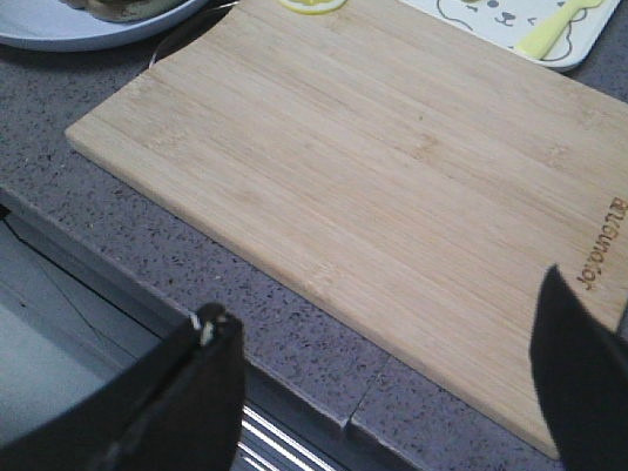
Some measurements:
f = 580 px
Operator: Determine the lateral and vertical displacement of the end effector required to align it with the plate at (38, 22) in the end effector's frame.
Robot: left: 25 centimeters; up: 3 centimeters
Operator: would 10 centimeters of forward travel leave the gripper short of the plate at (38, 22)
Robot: yes
